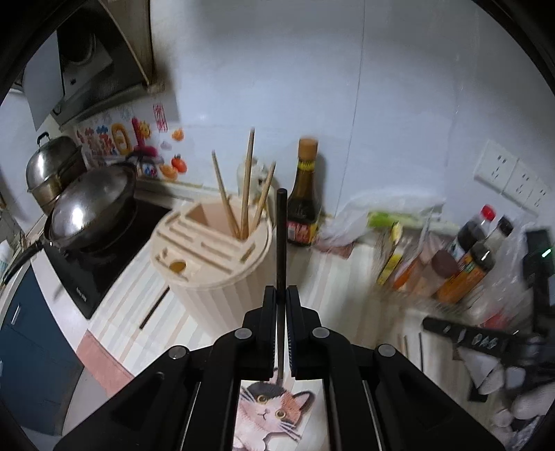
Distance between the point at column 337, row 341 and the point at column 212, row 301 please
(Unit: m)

Approx. 0.172 metres.

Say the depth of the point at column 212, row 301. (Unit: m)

Approx. 0.211 metres.

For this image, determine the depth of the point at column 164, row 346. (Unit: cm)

Approx. 32.1 centimetres.

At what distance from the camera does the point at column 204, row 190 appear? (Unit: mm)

Approx. 575 millimetres.

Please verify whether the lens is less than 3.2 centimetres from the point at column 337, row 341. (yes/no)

No.

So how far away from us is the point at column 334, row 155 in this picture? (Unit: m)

Approx. 0.383 metres.

